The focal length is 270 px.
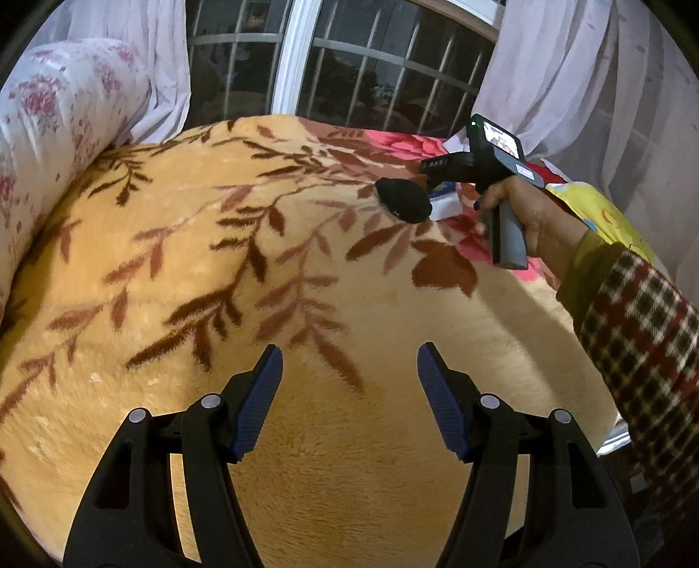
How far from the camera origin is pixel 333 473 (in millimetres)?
114

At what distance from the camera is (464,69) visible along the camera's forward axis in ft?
1.730

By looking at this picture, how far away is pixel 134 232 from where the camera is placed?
0.660 ft

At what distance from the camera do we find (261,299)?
0.669 ft

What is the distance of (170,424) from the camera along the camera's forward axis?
6.6cm

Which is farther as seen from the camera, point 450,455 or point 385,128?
point 385,128

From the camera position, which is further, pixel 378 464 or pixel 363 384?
pixel 363 384

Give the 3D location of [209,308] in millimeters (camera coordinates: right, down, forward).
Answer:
(-108, 18, 182)

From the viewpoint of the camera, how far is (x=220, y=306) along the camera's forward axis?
7.35 inches

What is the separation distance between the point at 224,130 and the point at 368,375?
0.487 meters

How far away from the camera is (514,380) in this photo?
18.3 centimetres

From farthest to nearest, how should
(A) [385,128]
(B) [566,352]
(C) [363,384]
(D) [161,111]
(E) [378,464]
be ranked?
(A) [385,128]
(D) [161,111]
(B) [566,352]
(C) [363,384]
(E) [378,464]

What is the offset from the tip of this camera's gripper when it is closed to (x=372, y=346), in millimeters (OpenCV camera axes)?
(16, 12, 65)

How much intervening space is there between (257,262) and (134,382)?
0.473ft

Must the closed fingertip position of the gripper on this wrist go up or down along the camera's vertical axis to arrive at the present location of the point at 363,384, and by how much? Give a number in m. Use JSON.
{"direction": "down", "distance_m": 0.028}

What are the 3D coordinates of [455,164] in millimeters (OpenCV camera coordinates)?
(118, -136, 269)

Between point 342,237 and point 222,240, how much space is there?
122mm

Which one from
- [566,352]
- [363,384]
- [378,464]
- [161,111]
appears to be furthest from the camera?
[161,111]

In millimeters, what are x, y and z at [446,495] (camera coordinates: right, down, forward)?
(54, 120, 110)

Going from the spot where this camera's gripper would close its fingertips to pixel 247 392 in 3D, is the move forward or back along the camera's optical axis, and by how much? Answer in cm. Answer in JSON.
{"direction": "back", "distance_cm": 4.9}

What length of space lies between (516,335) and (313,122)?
51.6cm

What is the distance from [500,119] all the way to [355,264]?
1.636 ft

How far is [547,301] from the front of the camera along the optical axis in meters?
0.303

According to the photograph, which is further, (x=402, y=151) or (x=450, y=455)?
(x=402, y=151)

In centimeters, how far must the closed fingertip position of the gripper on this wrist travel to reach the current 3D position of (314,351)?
5.8

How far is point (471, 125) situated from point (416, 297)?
229mm

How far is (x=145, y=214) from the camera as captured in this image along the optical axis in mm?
222
